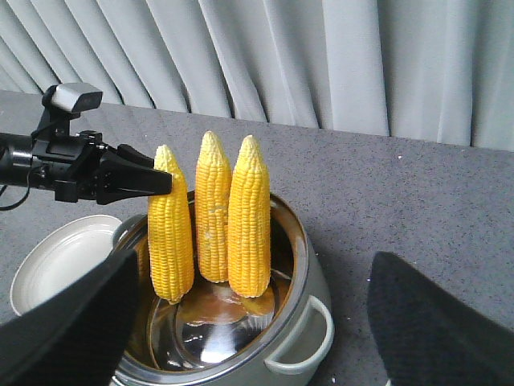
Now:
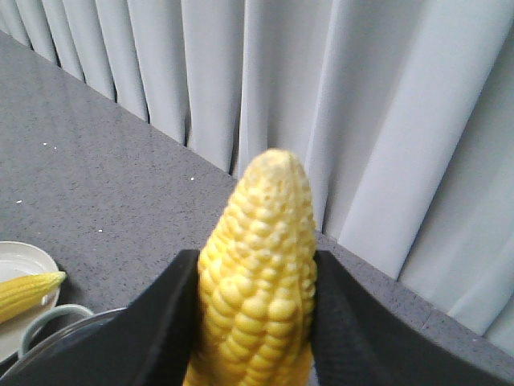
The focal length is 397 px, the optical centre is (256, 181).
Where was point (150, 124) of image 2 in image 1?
[157, 108]
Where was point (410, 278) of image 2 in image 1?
[400, 128]
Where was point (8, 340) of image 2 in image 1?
hidden
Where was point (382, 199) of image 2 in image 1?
[347, 70]
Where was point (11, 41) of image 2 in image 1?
[25, 95]
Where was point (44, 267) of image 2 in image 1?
[114, 222]
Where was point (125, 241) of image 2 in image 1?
hidden
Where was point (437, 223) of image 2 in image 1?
[395, 69]
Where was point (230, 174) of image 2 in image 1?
[232, 117]
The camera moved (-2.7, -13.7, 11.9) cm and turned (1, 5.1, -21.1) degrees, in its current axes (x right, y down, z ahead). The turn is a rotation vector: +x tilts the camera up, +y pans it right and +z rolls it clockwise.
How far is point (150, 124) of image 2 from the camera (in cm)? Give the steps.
Same point in image 1: (157, 108)
Lens distortion: small
With the camera's turn undone = (157, 108) rotated by (-1, -5.1, 21.1) degrees = (153, 76)
Parallax in y = 76 − 124 = -48 px
Pixels from centre = 76 − 181 = -105 px
Depth = (focal length × move down − pixels from centre × move ahead) / parallax = (397 × (-13.7) − (-105) × 11.9) / (-48) = (-5438.9 − (-1249.5)) / (-48) = -4189.4 / (-48) = 87.3 cm
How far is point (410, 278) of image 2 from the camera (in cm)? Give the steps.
Same point in image 1: (400, 128)
Lens distortion: small
With the camera's turn undone = (400, 128) rotated by (-1, -5.1, 21.1) degrees = (370, 184)
Parallax in y = 184 − 278 = -94 px
Pixels from centre = 184 − 181 = 3 px
Depth = (focal length × move down − pixels from centre × move ahead) / parallax = (397 × (-13.7) − 3 × 11.9) / (-94) = (-5438.9 − 35.7) / (-94) = -5474.6 / (-94) = 58.2 cm
